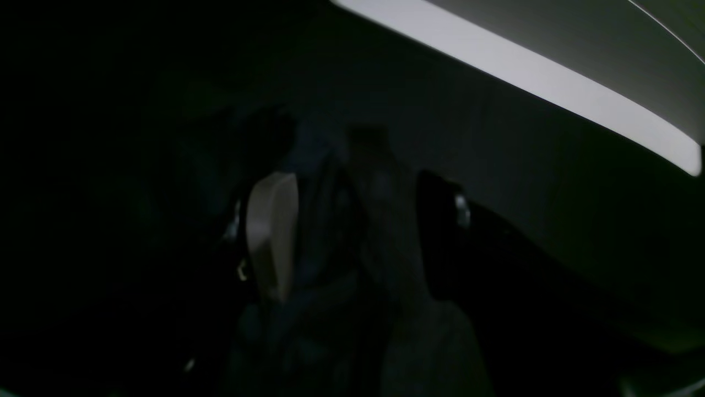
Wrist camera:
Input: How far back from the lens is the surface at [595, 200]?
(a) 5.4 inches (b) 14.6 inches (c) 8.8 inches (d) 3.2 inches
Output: b
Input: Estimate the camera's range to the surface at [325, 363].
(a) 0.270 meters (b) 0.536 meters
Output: a
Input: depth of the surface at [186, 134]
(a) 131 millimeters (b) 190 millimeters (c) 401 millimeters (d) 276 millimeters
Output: d
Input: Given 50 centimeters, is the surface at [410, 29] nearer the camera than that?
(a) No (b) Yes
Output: b
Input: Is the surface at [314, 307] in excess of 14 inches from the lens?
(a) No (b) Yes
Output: a
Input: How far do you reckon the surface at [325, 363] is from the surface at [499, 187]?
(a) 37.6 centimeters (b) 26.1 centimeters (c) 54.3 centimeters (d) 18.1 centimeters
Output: b
